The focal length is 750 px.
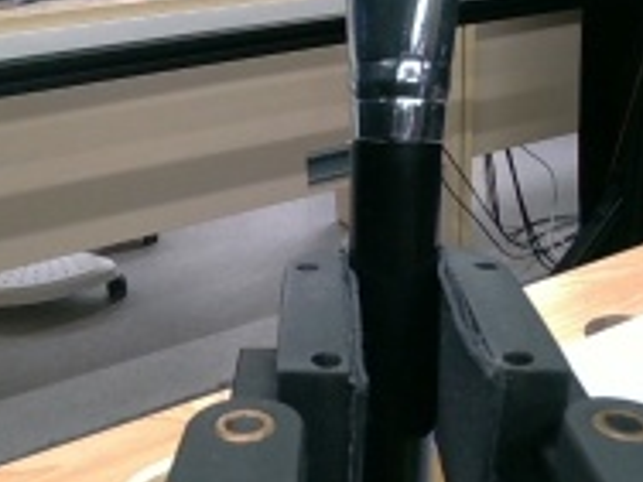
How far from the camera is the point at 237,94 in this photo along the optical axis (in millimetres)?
1397

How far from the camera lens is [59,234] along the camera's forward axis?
1346 mm

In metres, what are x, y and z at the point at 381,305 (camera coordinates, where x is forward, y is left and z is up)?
(0.098, -0.008, -0.009)

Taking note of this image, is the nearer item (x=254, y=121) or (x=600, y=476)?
(x=600, y=476)

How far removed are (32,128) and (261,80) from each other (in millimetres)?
420

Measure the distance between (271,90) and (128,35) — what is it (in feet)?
1.400

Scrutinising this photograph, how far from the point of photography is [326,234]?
2.204m

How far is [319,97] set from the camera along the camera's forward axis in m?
1.479

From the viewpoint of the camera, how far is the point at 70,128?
1.281 m

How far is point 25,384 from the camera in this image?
156.8cm

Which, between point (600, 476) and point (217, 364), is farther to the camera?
point (217, 364)

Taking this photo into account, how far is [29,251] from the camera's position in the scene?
1330mm

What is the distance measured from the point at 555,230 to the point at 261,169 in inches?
35.99

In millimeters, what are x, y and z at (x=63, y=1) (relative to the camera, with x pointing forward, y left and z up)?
(1305, 452, 418)

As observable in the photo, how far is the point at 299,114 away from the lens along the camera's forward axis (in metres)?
1.475

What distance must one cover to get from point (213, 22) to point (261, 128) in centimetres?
41.5

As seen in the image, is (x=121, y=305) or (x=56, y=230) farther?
(x=121, y=305)
